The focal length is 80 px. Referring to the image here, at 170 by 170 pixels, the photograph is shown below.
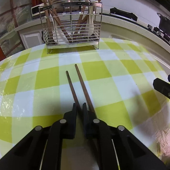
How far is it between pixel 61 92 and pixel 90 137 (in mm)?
99

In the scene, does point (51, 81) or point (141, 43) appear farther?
point (141, 43)

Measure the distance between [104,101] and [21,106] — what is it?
162mm

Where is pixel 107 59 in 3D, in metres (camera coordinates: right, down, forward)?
(0.063, -0.068, 0.206)

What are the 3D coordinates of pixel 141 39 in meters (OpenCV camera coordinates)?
(0.315, -0.248, 0.306)

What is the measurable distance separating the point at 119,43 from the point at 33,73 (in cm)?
33.0

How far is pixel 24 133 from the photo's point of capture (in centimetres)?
9.2

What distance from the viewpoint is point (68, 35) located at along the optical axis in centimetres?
18.7

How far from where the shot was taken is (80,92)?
146 millimetres

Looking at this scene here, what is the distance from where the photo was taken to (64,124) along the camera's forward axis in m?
0.07

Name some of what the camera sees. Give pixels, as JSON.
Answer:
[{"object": "wire utensil rack", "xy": [97, 26]}]

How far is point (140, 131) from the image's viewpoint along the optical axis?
10.3 cm

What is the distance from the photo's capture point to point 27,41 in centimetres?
55.1

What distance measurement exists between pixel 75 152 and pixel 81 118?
56 mm

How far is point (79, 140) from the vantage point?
0.322ft

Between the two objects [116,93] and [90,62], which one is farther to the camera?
[90,62]

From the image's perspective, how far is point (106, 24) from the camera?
12.88 inches

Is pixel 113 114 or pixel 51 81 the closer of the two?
pixel 113 114
